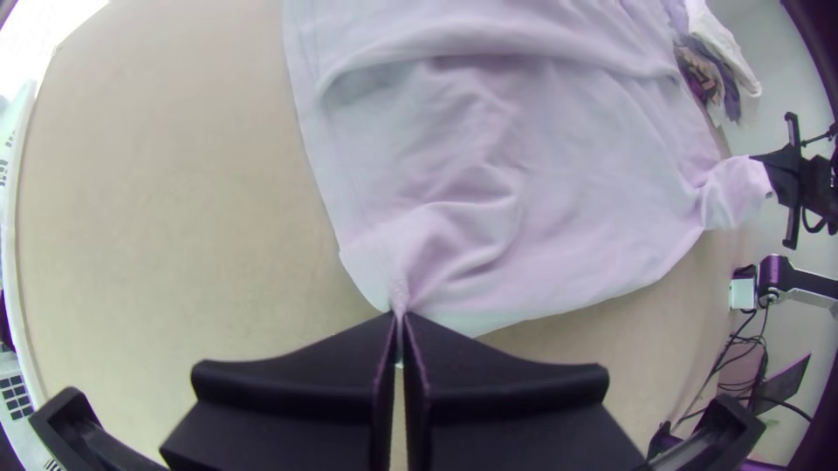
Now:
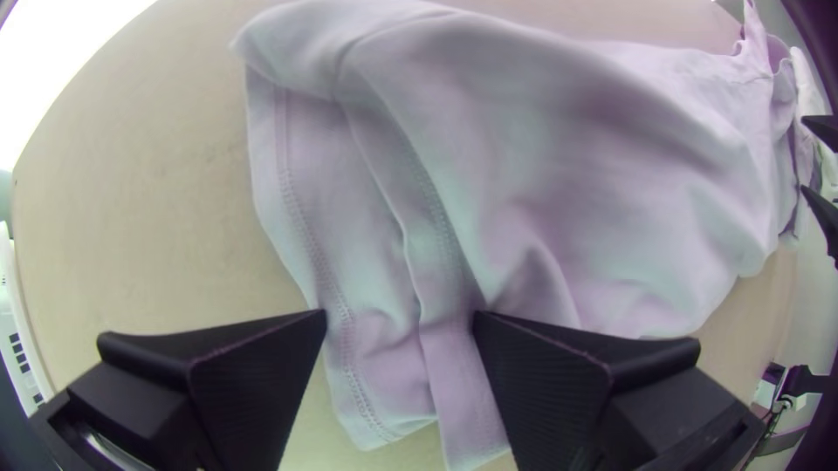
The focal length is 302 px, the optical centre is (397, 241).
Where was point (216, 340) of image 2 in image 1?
on the gripper
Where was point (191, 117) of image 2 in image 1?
out of view
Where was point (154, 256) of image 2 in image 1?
[192, 23]
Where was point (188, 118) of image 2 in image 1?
out of view
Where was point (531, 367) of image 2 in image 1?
on the gripper
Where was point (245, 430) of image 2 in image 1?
on the gripper
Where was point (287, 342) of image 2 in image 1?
on the gripper
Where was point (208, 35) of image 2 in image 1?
out of view
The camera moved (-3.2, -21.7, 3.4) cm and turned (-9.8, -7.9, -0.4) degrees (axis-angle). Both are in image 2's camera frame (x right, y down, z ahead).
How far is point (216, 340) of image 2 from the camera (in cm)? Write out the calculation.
In image 1: it moves with the camera, so can't triangulate
Estimated depth ~ 5.5 cm
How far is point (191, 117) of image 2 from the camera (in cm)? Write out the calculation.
In image 1: out of view, so can't triangulate
Estimated depth ~ 10.7 cm
